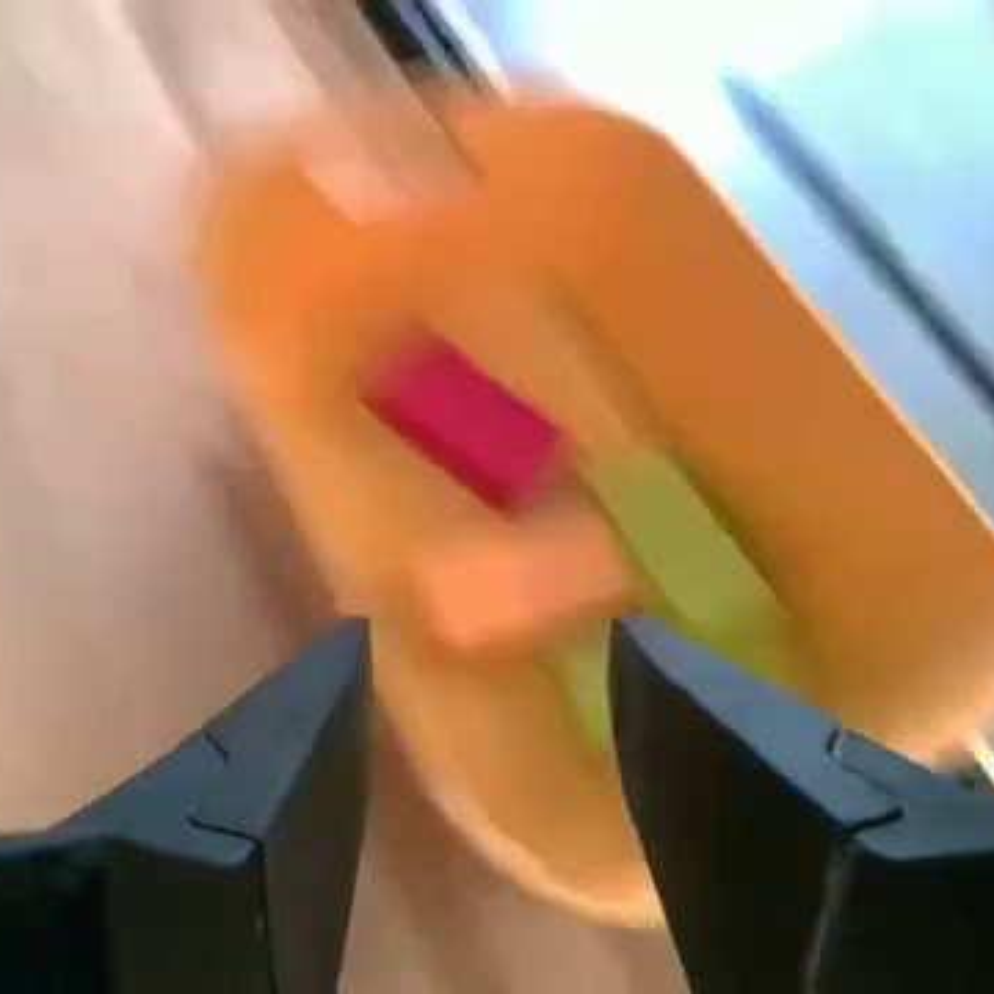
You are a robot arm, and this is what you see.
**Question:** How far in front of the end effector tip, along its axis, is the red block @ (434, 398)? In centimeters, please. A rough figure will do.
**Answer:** Close to 16 cm.

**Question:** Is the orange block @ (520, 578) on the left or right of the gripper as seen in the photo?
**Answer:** Going by the photo, right.

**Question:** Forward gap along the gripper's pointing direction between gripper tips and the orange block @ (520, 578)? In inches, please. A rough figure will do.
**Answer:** About 5 in along the axis.

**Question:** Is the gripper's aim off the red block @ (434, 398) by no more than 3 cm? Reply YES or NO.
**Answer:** YES.

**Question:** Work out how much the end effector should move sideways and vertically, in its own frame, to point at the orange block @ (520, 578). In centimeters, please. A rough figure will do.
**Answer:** It's 2 cm to the right and 5 cm down in the gripper's frame.

